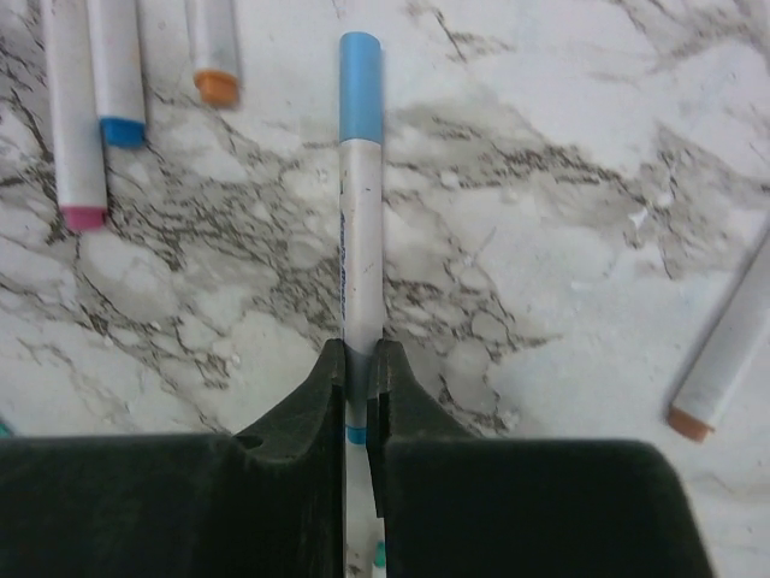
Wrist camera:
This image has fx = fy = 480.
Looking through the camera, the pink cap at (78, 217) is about 14 cm away.
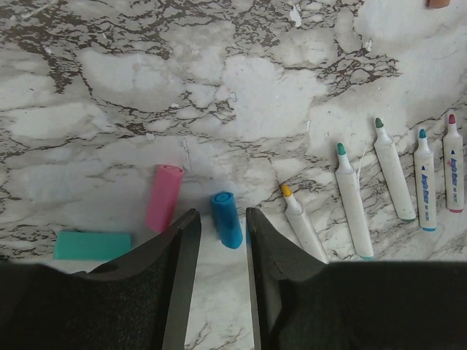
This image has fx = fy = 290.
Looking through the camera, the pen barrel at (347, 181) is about 19 cm away.
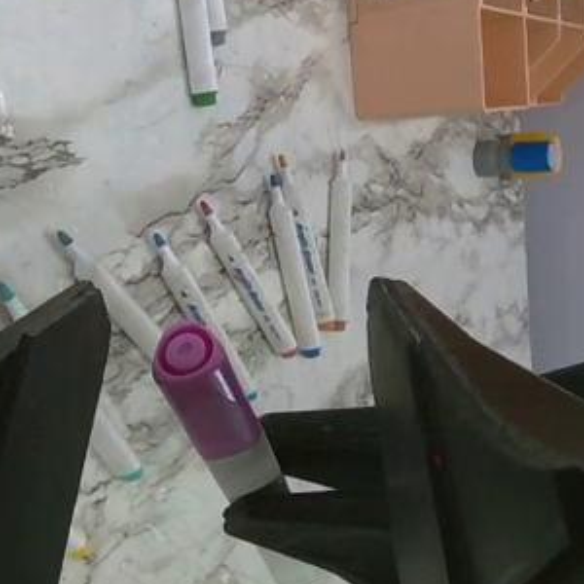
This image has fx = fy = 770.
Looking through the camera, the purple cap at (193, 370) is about 12 cm away.
